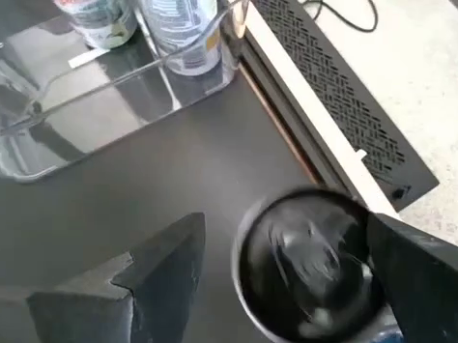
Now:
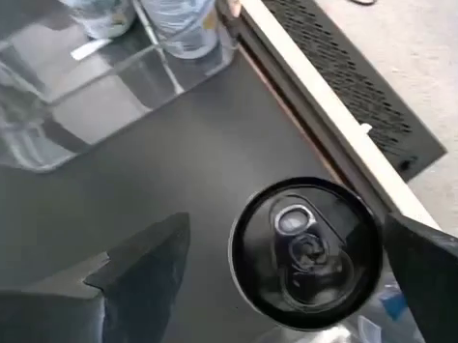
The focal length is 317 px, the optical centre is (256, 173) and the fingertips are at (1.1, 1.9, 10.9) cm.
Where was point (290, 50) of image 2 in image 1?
[290, 72]
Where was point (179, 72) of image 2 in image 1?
[178, 89]
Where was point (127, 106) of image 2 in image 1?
[124, 118]
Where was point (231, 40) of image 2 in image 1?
[233, 60]
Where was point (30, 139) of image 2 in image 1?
[17, 146]
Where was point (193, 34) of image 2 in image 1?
[196, 52]
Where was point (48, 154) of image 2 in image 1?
[36, 162]
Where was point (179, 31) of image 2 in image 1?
[181, 48]
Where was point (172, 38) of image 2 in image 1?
[174, 54]
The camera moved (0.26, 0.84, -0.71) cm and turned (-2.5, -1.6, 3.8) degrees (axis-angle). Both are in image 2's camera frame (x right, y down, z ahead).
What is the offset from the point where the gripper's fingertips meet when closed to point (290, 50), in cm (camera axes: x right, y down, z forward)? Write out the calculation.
In image 1: (290, 72)
Lens distortion: small
Corrected for the turn = (290, 72) rotated by (2.5, 1.6, -3.8) degrees = (292, 54)
Disparity in y = 54 - 50 = 4 px, too small to triangulate
Depth ≈ 29.0 cm
Right of the camera = (x - centre x) × depth / focal length = (290 - 256) × 29.0 / 317 = 3.1 cm
Down from the camera = (y - centre y) × depth / focal length = (50 - 173) × 29.0 / 317 = -11.3 cm
From the fingertips = (right, down, depth) - fingertips = (3.1, -11.3, 29.0) - (1.1, 1.9, 10.9) = (2.0, -13.2, 18.1) cm
Between the fingers? no
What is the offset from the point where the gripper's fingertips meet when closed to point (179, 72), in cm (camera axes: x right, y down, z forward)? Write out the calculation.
In image 1: (178, 89)
Lens distortion: small
Corrected for the turn = (178, 89) rotated by (2.5, 1.6, -3.8) degrees = (181, 80)
Disparity in y = 80 - 72 = 8 px, too small to triangulate
Depth ≈ 27.6 cm
Right of the camera = (x - centre x) × depth / focal length = (179 - 256) × 27.6 / 317 = -6.7 cm
Down from the camera = (y - centre y) × depth / focal length = (72 - 173) × 27.6 / 317 = -8.8 cm
From the fingertips = (right, down, depth) - fingertips = (-6.7, -8.8, 27.6) - (1.1, 1.9, 10.9) = (-7.8, -10.7, 16.7) cm
Between the fingers? no
